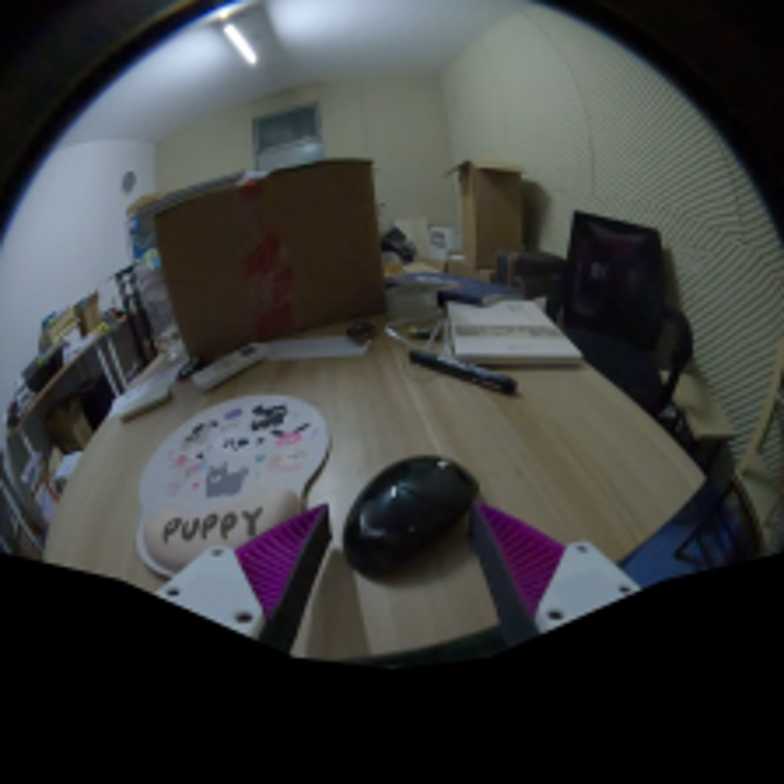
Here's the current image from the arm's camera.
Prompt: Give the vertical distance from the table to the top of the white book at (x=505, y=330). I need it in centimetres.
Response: Approximately 1.9 centimetres.

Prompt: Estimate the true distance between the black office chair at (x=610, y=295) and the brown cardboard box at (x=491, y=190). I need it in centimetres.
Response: Approximately 121.7 centimetres.

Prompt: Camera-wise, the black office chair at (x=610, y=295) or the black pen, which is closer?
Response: The black pen.

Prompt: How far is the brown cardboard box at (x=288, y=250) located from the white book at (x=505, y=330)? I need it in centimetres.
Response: Approximately 38.9 centimetres.

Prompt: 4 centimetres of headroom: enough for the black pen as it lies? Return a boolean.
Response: True

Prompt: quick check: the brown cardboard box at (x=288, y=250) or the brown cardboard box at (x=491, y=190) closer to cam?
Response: The brown cardboard box at (x=288, y=250).

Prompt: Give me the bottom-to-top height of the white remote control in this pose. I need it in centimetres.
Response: Approximately 1.8 centimetres.

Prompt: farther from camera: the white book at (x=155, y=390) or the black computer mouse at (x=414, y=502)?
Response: The white book.

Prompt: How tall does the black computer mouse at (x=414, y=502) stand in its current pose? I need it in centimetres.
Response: Approximately 3.4 centimetres.

